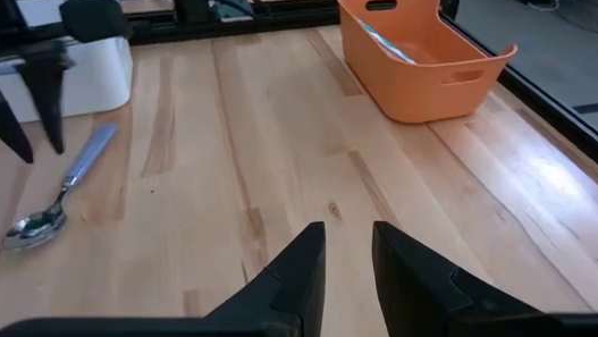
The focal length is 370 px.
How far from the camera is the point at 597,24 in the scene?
2.62m

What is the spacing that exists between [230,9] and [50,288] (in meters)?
0.45

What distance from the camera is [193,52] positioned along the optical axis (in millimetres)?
530

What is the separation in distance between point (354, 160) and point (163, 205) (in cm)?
17.9

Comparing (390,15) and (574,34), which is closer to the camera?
(390,15)

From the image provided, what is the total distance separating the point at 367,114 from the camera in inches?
16.39

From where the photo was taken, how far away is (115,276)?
0.899 feet

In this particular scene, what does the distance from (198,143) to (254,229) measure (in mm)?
129

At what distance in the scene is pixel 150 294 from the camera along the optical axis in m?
0.26

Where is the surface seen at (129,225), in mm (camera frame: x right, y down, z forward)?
(-138, 47, 309)

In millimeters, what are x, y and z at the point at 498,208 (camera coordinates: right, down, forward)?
(176, 35, 314)

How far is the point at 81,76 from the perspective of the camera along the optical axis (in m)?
0.39

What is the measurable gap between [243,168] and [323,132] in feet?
0.32

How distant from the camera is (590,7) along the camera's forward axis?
9.343ft

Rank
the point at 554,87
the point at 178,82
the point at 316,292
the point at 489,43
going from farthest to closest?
the point at 489,43
the point at 554,87
the point at 178,82
the point at 316,292

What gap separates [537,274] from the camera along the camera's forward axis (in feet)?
0.87

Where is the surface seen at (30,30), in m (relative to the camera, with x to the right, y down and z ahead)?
(-0.200, -0.103, 0.287)

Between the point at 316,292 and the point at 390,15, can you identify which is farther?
the point at 390,15

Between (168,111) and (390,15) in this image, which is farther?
(390,15)

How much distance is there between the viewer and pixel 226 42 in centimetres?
55.0

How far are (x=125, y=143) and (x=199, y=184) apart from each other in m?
0.10

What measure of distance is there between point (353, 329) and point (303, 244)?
0.595 ft

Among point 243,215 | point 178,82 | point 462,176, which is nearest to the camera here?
point 243,215
